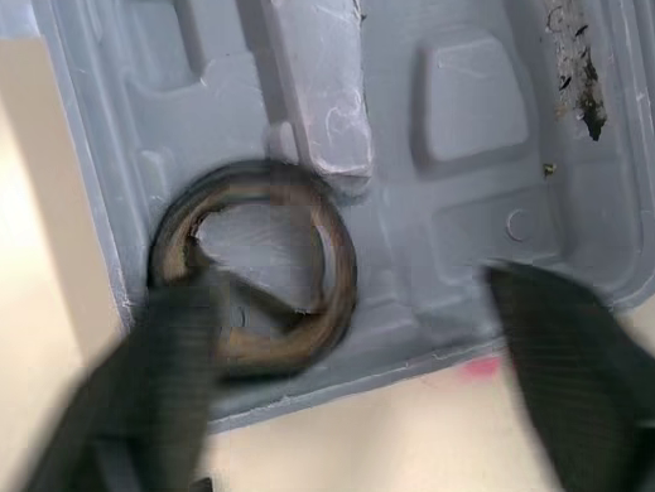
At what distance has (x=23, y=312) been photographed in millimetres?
106

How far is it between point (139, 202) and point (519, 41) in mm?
90

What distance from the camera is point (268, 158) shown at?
0.101 metres

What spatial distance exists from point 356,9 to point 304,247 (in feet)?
0.159

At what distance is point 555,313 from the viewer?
8.2 centimetres

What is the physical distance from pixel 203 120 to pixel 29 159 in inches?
1.50

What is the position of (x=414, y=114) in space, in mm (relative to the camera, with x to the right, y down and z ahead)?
(19, -30, 111)

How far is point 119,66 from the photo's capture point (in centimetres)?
9.3

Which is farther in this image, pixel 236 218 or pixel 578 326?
pixel 236 218

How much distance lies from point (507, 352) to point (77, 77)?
95 mm

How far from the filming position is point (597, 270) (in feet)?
0.381

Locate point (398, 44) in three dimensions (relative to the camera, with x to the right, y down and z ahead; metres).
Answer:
(0.016, -0.045, 0.110)

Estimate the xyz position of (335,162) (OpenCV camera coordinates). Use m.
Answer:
(0.001, -0.017, 0.098)

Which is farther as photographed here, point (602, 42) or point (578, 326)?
point (602, 42)

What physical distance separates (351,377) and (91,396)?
0.154ft

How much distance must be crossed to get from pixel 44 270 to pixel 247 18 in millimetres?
68

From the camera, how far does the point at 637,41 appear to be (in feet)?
0.345

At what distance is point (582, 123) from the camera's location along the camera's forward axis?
4.45 inches

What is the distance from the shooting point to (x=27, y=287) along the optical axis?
0.344ft

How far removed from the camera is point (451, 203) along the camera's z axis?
0.379ft

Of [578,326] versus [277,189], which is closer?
[578,326]
